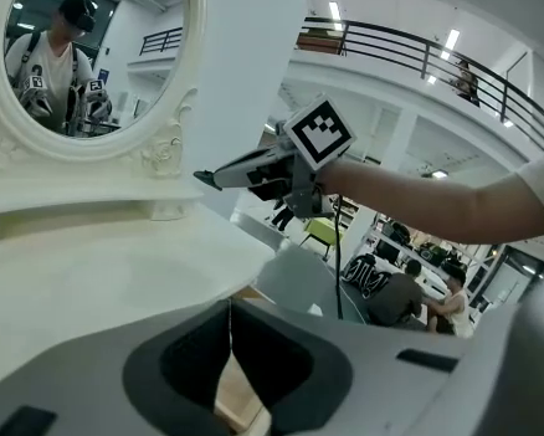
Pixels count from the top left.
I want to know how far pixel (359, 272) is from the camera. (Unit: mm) 2373
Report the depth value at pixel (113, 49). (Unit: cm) 24.4
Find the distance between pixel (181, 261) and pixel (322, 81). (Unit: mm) 3262
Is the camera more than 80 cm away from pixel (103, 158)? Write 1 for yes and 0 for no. 0
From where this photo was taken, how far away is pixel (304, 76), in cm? 263.4
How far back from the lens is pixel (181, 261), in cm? 39.6
